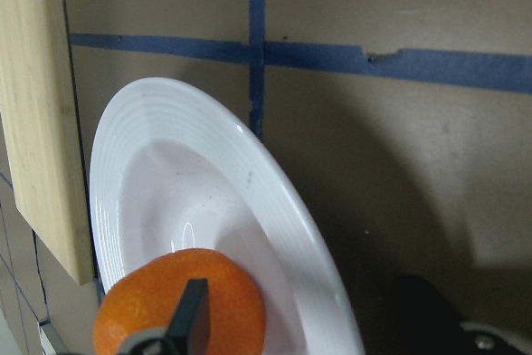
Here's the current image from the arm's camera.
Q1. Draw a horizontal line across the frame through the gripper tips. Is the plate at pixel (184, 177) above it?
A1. Yes.

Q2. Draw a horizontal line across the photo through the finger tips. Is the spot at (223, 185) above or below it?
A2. Above.

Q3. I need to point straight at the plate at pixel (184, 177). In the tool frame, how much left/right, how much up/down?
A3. Left by 5.8 cm, up by 3.3 cm.

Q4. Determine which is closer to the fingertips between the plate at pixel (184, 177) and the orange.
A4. The orange.

